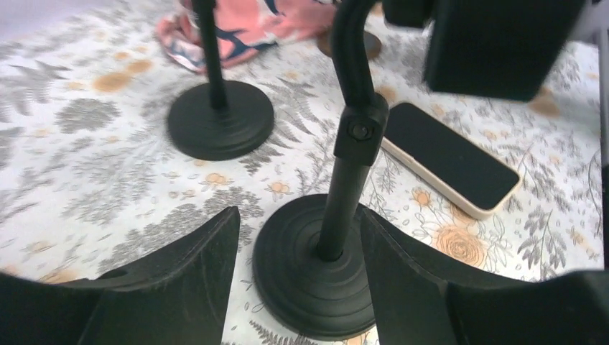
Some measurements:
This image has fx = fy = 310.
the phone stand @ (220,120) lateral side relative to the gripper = left
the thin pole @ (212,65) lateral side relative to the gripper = left
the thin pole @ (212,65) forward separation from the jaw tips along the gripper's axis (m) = 0.170
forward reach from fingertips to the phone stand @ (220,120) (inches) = 6.2
